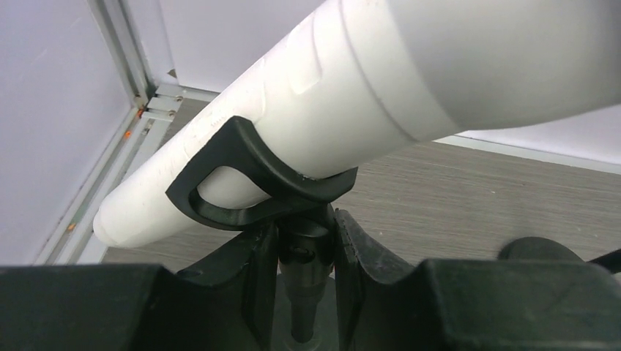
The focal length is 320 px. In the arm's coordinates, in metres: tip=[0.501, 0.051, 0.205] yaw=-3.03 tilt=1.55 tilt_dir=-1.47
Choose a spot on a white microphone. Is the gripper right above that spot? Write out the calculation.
White microphone: at (393, 73)
Spot straight below the gripper: (282, 317)
Offset right in the picture ≈ 0.002 m
Offset up in the picture ≈ -0.035 m, after correcting for the viewing angle (in raw pixels, the point is above the landing spot)
Picture right, in the arm's axes = (cos(yaw), sin(yaw)) = (cos(-3.03), sin(-3.03)) = (-0.994, -0.111)
Picture up, in the arm's axes = (-sin(yaw), cos(yaw)) = (0.111, -0.994)
Move = offset right × picture right + offset up × picture up = 0.002 × (-0.994, -0.111) + (-0.035) × (0.111, -0.994) = (-0.006, 0.035) m
New position = tip + move = (0.501, 0.051) + (-0.006, 0.035) = (0.495, 0.086) m
Distance to move = √((-0.006)² + 0.035²) = 0.036 m
Lined up (within 0.02 m)? 0.036 ≥ 0.02, so no
